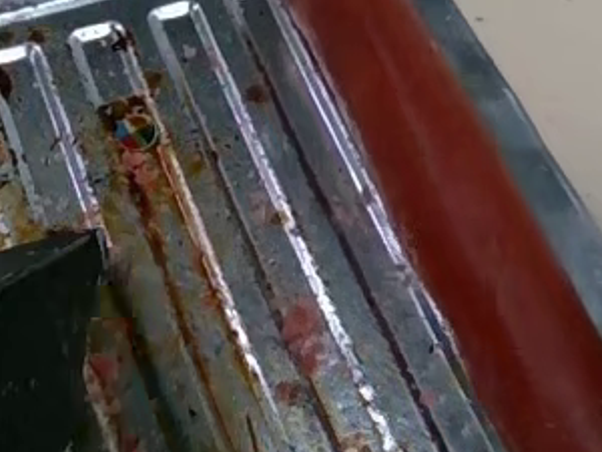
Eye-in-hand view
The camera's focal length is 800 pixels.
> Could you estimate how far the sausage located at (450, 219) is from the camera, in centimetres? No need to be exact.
It's 11 centimetres away.
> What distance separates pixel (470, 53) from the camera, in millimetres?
Close to 126 millimetres.
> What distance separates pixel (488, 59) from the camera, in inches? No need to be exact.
Depth: 5 inches.
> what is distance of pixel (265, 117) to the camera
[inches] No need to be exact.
Estimated at 5 inches.
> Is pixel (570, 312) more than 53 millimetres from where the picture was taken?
Yes
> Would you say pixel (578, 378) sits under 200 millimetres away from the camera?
Yes
